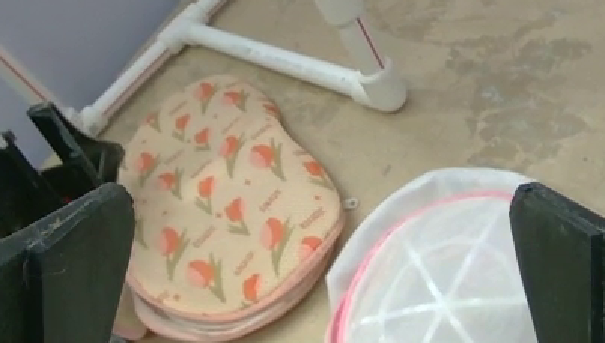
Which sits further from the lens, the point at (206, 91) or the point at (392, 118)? Probably the point at (206, 91).
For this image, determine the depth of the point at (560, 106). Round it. It's 50cm away.
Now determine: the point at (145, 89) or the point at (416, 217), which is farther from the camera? the point at (145, 89)
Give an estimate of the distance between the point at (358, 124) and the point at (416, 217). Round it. approx 17cm
